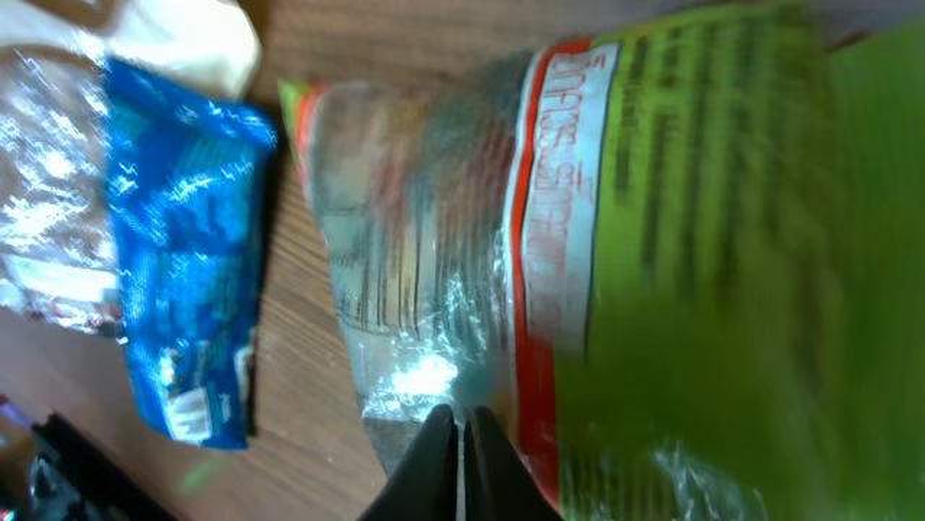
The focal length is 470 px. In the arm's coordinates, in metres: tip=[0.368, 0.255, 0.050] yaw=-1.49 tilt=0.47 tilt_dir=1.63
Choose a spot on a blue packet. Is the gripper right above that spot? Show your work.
Blue packet: at (191, 143)
Spot straight below the gripper: (475, 404)
Gap right in the image ≈ -0.116 m
Gap up in the image ≈ 0.042 m
Image right, in the arm's axes = (cos(yaw), sin(yaw)) = (cos(-1.49), sin(-1.49)) = (0.081, -0.997)
Image up, in the arm's axes = (-sin(yaw), cos(yaw)) = (0.997, 0.081)
Move = gap right × image right + gap up × image up = -0.116 × (0.081, -0.997) + 0.042 × (0.997, 0.081) = (0.032, 0.119) m
New position = tip + move = (0.368, 0.255) + (0.032, 0.119) = (0.400, 0.374) m
Distance to move = √(0.032² + 0.119²) = 0.123 m
Lined up (within 0.02 m)? 0.123 ≥ 0.02, so no
